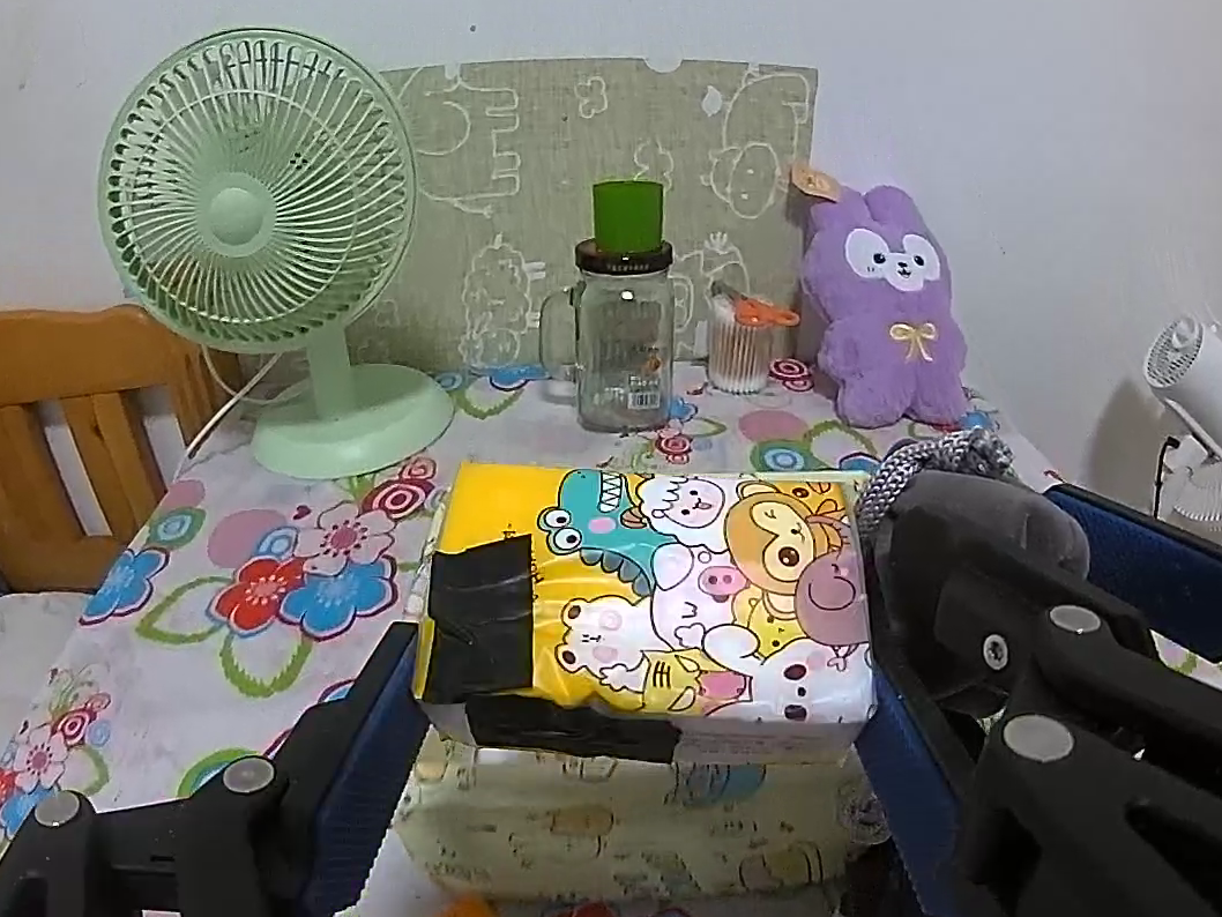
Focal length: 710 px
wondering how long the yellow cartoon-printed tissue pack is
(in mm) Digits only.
73
